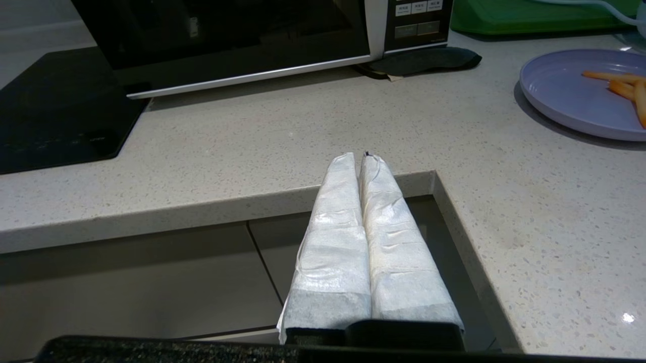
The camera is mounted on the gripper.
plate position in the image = (x=576, y=95)
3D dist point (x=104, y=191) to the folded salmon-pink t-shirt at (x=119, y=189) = No folded salmon-pink t-shirt in this image.
